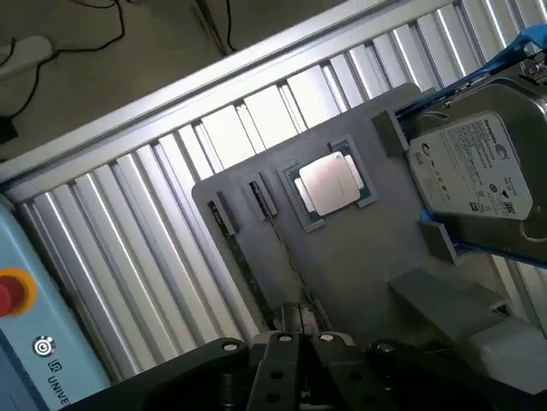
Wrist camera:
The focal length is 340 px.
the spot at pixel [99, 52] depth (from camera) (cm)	111.4
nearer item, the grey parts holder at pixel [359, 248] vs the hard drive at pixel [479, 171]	hard drive
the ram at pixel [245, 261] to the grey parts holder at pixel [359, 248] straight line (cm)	9.6
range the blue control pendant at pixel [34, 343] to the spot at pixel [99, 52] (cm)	113.2
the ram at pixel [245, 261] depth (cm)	27.8
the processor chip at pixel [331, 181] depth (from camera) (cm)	26.6
